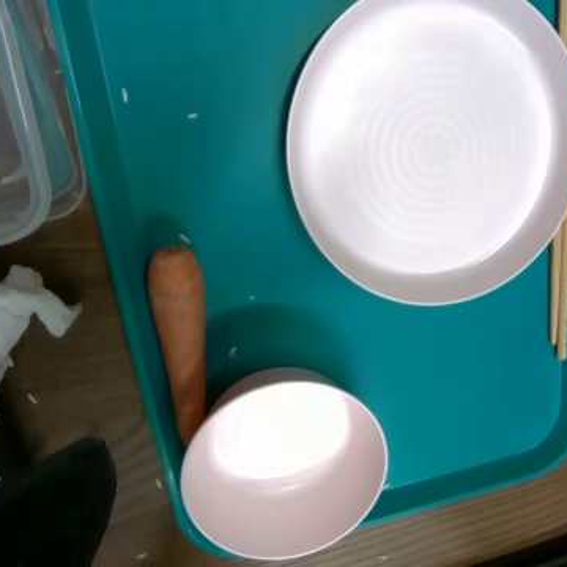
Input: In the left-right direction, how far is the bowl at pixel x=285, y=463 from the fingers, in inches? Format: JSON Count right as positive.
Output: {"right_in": -1.9}
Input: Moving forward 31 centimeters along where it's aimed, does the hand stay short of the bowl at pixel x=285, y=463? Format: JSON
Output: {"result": false}
